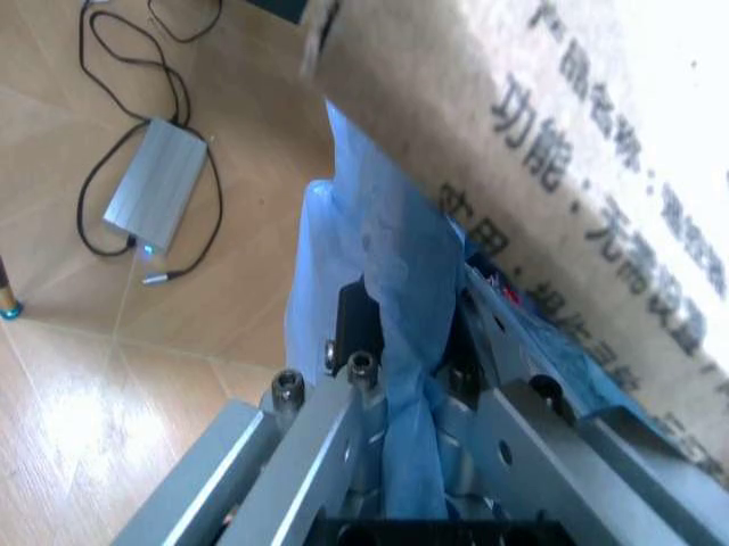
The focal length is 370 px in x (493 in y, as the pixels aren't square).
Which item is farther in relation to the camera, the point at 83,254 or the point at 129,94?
the point at 129,94

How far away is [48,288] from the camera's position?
76.6 cm

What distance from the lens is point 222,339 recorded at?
0.87 metres

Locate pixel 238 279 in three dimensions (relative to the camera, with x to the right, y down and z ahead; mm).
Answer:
(-310, 9, 926)

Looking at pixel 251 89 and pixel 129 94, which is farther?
pixel 251 89

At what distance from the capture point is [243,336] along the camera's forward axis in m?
0.89

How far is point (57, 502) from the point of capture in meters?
0.68

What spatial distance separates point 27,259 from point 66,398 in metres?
0.24

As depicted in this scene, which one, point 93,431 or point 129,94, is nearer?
point 93,431

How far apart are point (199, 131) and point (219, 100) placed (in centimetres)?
10.2

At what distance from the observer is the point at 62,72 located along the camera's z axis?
2.960 feet

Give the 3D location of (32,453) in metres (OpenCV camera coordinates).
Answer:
(-0.614, 0.249, 0.682)

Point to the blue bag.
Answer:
[376,297]

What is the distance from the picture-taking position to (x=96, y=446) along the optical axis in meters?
0.72

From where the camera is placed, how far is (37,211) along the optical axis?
2.616ft

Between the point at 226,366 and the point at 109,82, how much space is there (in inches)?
24.98

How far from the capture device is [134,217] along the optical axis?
0.83m

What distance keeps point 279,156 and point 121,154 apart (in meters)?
0.40
